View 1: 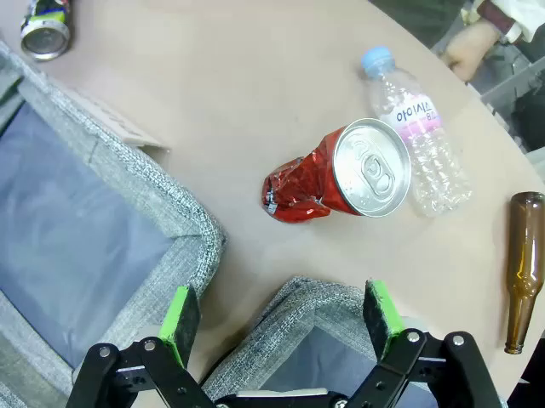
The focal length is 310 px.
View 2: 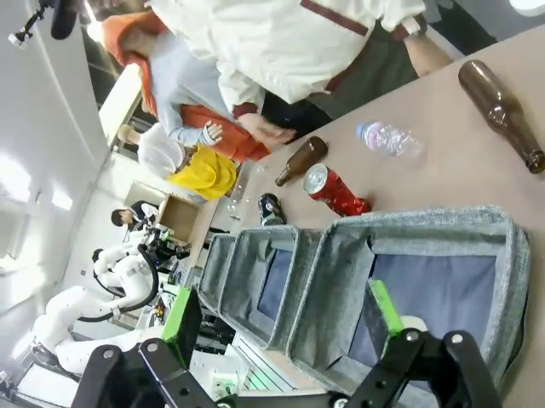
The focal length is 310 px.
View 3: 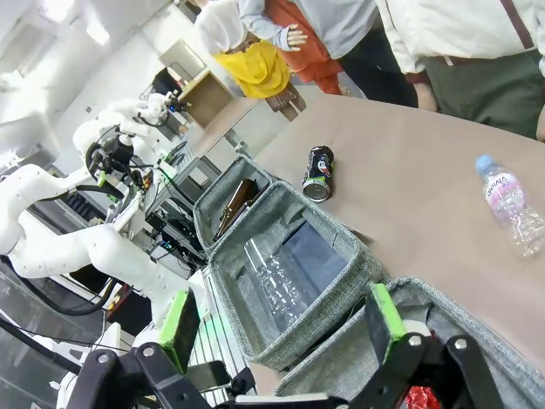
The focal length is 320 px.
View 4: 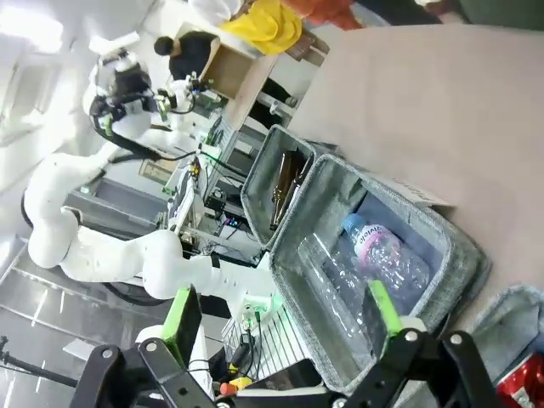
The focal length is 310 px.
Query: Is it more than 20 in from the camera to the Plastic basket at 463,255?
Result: No
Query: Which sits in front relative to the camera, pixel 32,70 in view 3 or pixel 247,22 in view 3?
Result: Pixel 247,22 in view 3
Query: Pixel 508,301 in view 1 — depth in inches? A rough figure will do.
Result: 11 in
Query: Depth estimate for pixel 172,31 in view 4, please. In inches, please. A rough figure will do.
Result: 164 in
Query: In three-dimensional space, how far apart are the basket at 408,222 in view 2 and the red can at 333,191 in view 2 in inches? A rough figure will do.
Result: 6 in
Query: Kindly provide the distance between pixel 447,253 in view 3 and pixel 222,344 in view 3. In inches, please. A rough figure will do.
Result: 24 in
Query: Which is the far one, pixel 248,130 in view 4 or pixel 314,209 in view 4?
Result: Pixel 248,130 in view 4
